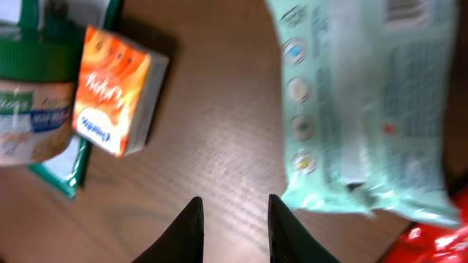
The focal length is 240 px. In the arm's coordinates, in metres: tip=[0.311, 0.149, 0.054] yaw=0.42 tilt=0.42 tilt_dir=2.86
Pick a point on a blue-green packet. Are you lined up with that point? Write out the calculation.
Blue-green packet: pixel (368, 47)
Spot straight below the gripper: (264, 167)
Error right in the picture ≈ 0.051 m
Error up in the picture ≈ 0.070 m
Picture right, in the arm's axes = (cos(yaw), sin(yaw)) = (cos(0.42), sin(0.42)) = (0.913, 0.408)
Picture up, in the arm's axes = (-sin(yaw), cos(yaw)) = (-0.408, 0.913)
Move = error right * picture right + error up * picture up = 0.051 * (0.913, 0.408) + 0.070 * (-0.408, 0.913) = (0.018, 0.085) m
Target = tip + move = (0.311, 0.149) + (0.018, 0.085) = (0.329, 0.234) m
Length of the move = sqrt(0.018^2 + 0.085^2) = 0.087 m
Lined up (within 0.02 m)? 0.087 >= 0.02, so no
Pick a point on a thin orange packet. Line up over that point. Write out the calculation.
Thin orange packet: pixel (122, 69)
Spot straight below the gripper: (264, 167)
Error right in the picture ≈ -0.085 m
Error up in the picture ≈ 0.063 m
Picture right, in the arm's axes = (cos(yaw), sin(yaw)) = (cos(0.42), sin(0.42)) = (0.913, 0.408)
Picture up, in the arm's axes = (-sin(yaw), cos(yaw)) = (-0.408, 0.913)
Move = error right * picture right + error up * picture up = -0.085 * (0.913, 0.408) + 0.063 * (-0.408, 0.913) = (-0.103, 0.023) m
Target = tip + move = (0.311, 0.149) + (-0.103, 0.023) = (0.208, 0.172) m
Length of the move = sqrt((-0.103)^2 + 0.023^2) = 0.106 m
Lined up to begin with (within 0.02 m)? 0.106 >= 0.02, so no
